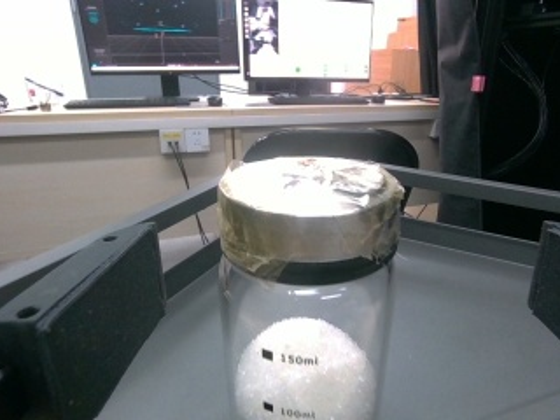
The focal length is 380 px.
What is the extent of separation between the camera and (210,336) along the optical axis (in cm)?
22.0

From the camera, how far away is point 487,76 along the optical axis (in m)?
1.304

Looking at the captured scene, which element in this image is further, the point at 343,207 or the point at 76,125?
the point at 76,125

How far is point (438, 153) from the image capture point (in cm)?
174.1

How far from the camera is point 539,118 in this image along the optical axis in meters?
1.285

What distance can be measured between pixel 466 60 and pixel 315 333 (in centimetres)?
147.8

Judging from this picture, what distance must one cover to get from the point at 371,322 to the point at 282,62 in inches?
69.46

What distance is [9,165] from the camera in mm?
1308

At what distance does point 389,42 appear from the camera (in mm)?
2273

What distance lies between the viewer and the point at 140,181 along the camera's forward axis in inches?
57.07

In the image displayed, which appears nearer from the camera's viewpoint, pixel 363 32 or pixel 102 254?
pixel 102 254

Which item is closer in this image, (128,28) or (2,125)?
(2,125)

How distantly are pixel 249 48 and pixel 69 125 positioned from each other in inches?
31.63

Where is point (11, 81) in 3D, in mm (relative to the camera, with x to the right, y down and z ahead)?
(-1628, -782, 2427)

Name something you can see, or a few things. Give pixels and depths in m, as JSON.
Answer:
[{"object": "jar", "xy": [305, 289], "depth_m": 0.107}]

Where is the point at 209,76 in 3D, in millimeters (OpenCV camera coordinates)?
(-333, -636, 1836)

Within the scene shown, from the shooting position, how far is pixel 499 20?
4.095 feet

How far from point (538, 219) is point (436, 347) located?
1.555 m
